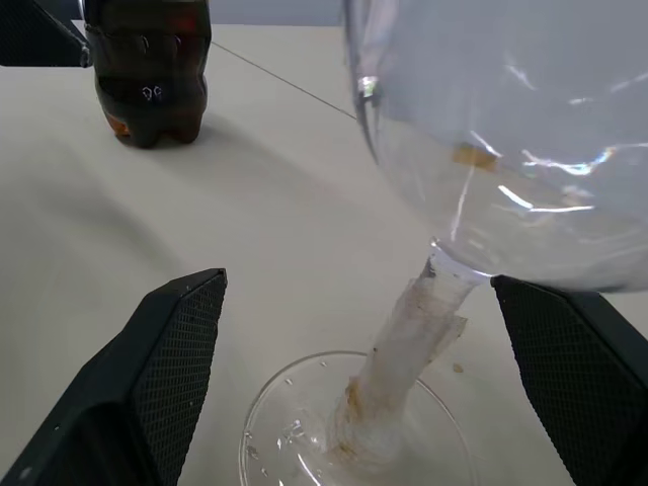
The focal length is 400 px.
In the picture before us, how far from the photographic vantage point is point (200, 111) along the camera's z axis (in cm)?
25.0

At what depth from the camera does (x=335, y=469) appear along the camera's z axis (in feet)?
0.367

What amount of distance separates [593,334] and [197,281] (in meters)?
0.073

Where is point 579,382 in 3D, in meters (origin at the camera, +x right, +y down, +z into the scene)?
(0.045, 0.024, 0.067)

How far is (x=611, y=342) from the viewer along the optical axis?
0.062m

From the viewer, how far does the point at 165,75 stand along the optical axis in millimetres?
219

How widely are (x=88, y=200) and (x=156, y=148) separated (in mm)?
68

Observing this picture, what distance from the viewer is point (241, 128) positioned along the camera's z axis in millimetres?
292

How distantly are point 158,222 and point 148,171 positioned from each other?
0.053m

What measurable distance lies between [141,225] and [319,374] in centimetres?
11.1

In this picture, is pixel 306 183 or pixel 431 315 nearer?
pixel 431 315

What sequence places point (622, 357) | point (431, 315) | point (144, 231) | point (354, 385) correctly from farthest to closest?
point (144, 231), point (354, 385), point (431, 315), point (622, 357)

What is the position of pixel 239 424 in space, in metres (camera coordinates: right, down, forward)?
(-0.024, 0.054, 0.118)

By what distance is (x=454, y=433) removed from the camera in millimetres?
121

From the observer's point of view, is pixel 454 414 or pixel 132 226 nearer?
pixel 454 414

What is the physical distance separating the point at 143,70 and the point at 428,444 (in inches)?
8.68

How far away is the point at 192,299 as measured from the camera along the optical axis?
7.9 centimetres

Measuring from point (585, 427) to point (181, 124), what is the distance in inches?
9.47

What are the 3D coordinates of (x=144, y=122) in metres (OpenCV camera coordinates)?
(-0.100, -0.070, 0.228)

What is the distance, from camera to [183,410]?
0.071 meters

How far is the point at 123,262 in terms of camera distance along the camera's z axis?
16.4cm

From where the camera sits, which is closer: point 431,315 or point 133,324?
point 133,324

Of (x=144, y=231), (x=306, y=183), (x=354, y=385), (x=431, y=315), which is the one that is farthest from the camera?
(x=306, y=183)
